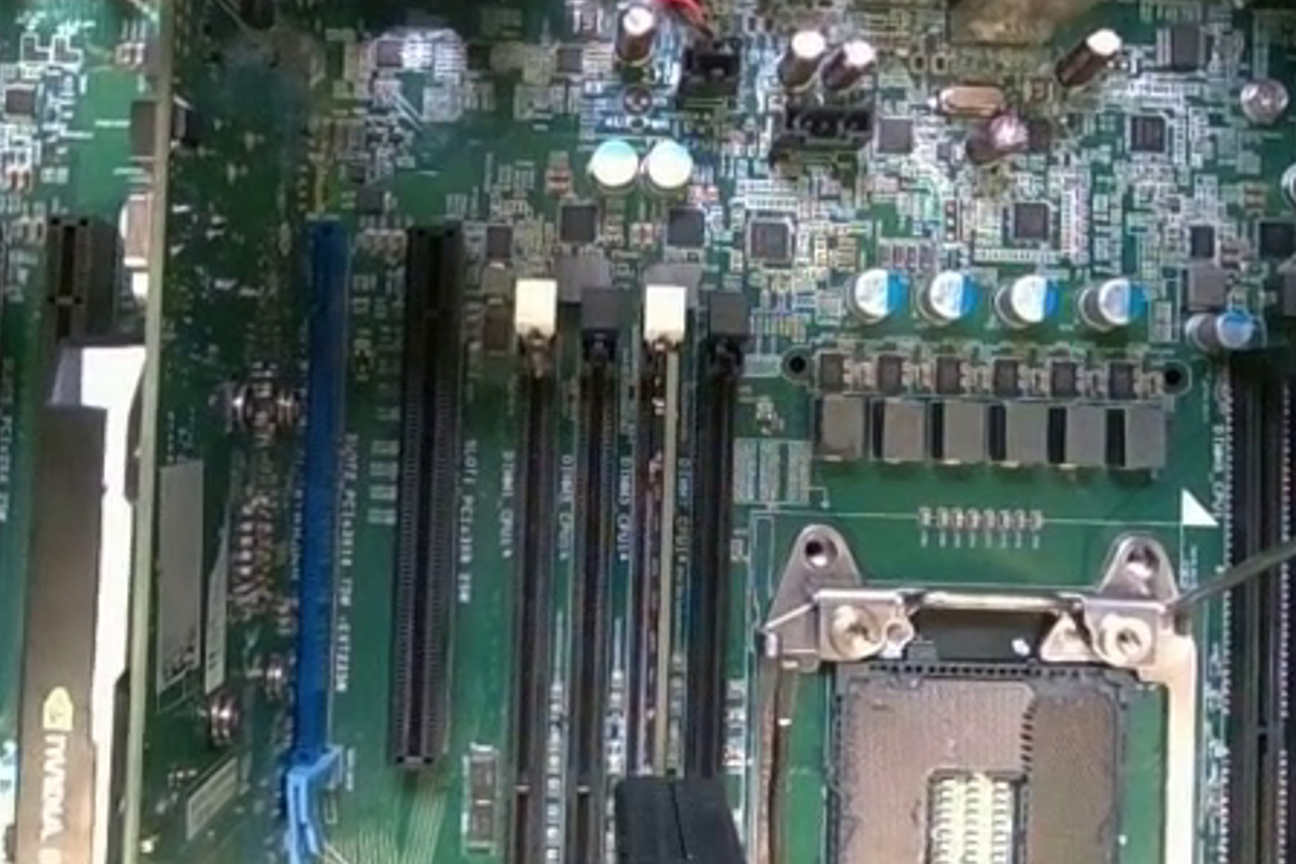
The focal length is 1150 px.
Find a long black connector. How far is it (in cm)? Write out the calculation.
Position in the image: (439, 253)
Edges: (418, 767), (438, 228)
Span in pixels = sqrt((438 - 418)^2 + (767 - 228)^2) = 539 px
Actual span: about 9.1 cm
Depth = focal length * actual span / span in pixels = 1150 * 9.1 / 539 = 19.4 cm
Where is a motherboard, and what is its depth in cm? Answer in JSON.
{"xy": [398, 427], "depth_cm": 19.8}
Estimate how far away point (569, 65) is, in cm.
20.1
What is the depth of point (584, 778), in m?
0.194
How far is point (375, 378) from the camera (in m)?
0.198
